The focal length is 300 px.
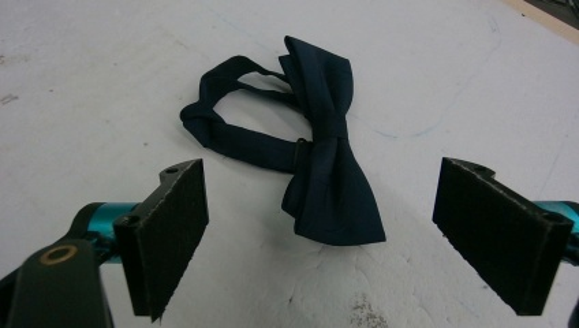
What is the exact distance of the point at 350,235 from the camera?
0.137 meters

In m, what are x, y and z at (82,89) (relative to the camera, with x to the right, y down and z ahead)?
(-0.122, -0.044, 0.175)

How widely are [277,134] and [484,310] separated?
0.452 feet

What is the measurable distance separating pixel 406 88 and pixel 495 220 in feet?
0.484

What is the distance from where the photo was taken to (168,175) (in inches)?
3.32

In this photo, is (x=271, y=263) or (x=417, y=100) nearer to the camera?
(x=271, y=263)

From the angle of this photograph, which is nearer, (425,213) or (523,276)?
(523,276)

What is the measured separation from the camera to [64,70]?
0.180 meters

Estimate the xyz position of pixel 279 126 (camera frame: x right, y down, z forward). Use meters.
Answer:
(-0.006, -0.022, 0.178)

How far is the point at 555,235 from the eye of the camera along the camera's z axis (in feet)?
0.201

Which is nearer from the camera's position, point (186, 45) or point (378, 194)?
point (378, 194)

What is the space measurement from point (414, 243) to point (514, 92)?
0.150m

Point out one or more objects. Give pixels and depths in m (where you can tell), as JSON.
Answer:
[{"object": "dark navy fabric bow tie", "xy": [327, 157]}, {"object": "white foam-topped bench", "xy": [103, 82], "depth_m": 0.179}]

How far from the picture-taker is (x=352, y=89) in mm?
181

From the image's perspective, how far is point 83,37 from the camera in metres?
0.194

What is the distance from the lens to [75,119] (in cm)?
16.5

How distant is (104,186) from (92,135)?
0.033 m

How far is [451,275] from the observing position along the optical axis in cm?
14.8
